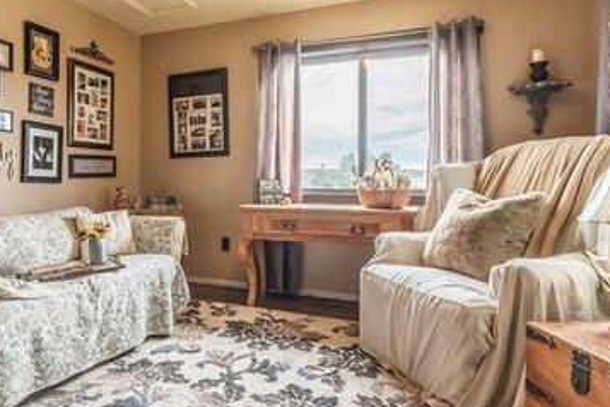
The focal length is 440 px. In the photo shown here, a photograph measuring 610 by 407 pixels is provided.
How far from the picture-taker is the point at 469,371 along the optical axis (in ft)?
6.39

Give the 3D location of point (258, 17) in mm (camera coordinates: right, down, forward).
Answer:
(-421, -1604, 3738)

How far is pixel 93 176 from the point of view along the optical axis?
3451 millimetres

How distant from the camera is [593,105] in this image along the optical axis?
3256 mm

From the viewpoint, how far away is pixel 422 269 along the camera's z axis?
2.45 m

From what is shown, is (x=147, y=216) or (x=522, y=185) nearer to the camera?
(x=522, y=185)

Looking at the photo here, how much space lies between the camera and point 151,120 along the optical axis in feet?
13.2

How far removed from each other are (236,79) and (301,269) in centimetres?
172

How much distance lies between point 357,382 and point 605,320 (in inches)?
39.7

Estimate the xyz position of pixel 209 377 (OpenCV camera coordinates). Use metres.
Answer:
(-0.48, 0.83, 2.13)

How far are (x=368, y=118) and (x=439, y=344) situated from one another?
2051 mm

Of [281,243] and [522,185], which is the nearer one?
[522,185]

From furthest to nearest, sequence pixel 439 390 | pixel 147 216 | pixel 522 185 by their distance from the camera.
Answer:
pixel 147 216, pixel 522 185, pixel 439 390

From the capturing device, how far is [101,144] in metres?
3.52

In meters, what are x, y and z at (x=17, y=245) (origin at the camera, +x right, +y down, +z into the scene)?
(-1.63, 0.24, 2.27)

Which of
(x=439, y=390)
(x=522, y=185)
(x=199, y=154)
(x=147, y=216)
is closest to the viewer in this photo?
(x=439, y=390)

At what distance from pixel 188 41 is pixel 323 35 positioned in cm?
124

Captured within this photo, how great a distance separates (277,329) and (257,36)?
241 cm

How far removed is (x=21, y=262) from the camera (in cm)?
227

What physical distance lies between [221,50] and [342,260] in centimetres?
209

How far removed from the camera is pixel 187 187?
13.0 feet

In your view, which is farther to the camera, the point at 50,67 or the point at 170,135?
the point at 170,135

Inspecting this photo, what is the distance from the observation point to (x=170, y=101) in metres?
3.94
